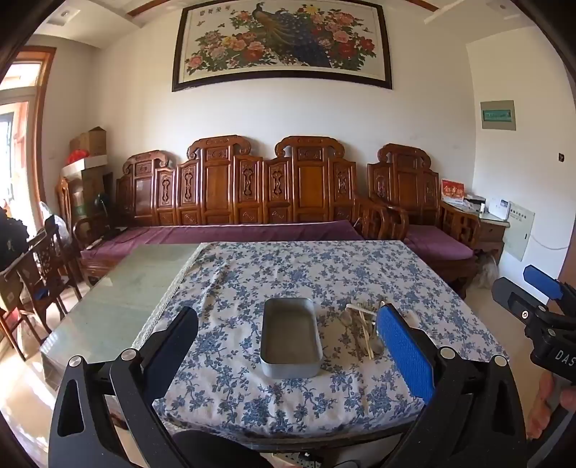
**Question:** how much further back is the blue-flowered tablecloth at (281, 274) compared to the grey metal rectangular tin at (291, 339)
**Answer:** 273mm behind.

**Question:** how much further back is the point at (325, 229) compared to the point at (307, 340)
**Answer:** 999mm behind.

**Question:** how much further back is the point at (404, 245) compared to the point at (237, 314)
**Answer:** 414mm behind.

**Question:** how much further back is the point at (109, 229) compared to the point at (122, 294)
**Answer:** 836mm behind.

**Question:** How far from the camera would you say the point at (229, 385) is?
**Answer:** Close to 365mm.

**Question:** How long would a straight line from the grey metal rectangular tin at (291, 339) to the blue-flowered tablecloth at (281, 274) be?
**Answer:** That's roughly 300mm.

